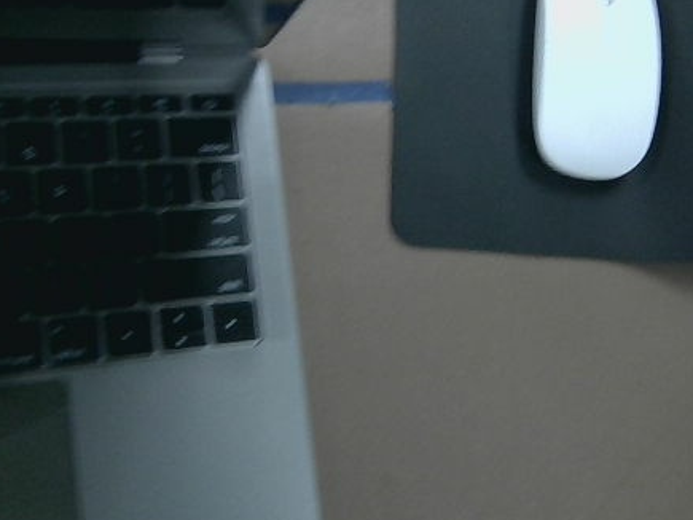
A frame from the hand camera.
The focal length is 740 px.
**At what distance from the camera does point (x=109, y=47) appear? Use inches.**
around 11.2 inches

**What's the distance from my viewpoint to point (x=465, y=155)? Use inches.**
around 12.9 inches

**Could you estimate how far point (x=448, y=257) is from the camera? Use inches.**
around 12.7 inches

